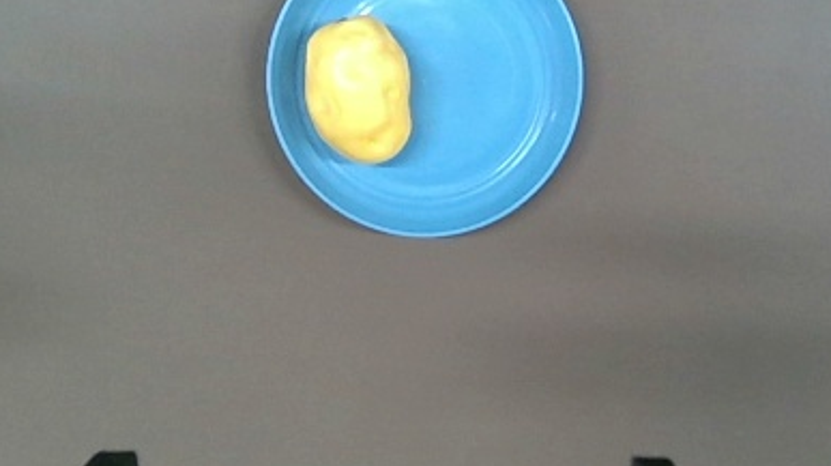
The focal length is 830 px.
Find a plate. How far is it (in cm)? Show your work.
Pixel: (482, 26)
Endpoints: (267, 79), (582, 79)
Apparent span = 582 - 267 = 315 px
Actual span: about 20.1 cm
Depth = focal length * actual span / apparent span = 830 * 20.1 / 315 = 53.0 cm
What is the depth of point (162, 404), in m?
0.577
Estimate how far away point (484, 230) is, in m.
0.567
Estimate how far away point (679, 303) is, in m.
0.581
